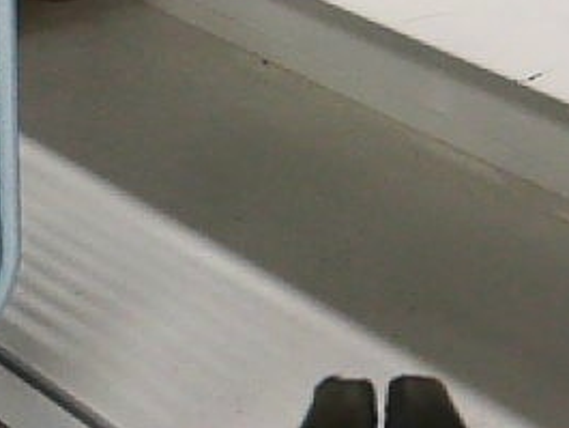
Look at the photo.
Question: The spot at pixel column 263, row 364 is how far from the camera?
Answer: 0.56 meters from the camera.

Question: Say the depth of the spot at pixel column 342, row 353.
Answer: Approximately 0.57 meters.

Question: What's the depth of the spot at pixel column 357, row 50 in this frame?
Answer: Roughly 0.77 meters from the viewpoint.

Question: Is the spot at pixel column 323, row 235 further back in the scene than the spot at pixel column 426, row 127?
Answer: no

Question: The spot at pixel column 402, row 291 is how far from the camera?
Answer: 0.62 meters from the camera.

